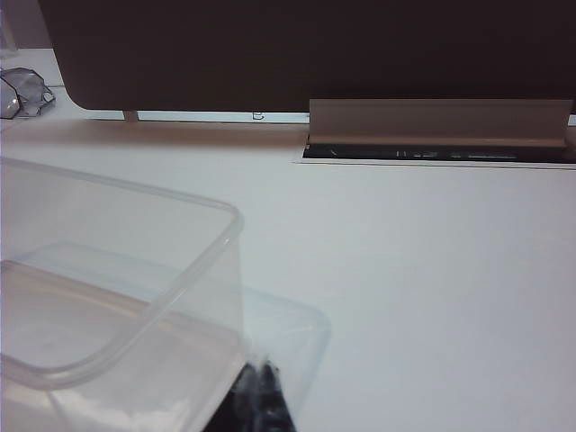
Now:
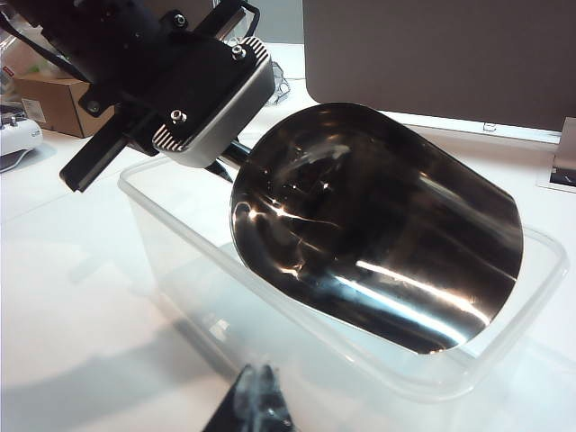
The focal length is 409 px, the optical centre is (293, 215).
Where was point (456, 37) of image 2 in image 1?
[202, 33]
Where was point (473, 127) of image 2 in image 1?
[244, 117]
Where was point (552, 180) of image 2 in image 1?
[305, 155]
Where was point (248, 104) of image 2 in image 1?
moved
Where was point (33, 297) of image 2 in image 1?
out of view
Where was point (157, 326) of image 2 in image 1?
out of view
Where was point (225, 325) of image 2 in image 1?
out of view
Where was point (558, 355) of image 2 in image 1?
[298, 307]
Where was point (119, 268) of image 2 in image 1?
out of view
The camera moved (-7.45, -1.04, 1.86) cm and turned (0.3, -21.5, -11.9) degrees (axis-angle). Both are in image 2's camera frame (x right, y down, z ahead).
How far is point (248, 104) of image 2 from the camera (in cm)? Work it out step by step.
Same point in image 1: it moved, so can't triangulate
Depth ≈ 21.0 cm
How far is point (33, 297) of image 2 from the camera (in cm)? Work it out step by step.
Same point in image 1: out of view, so can't triangulate
Depth ≈ 35.7 cm
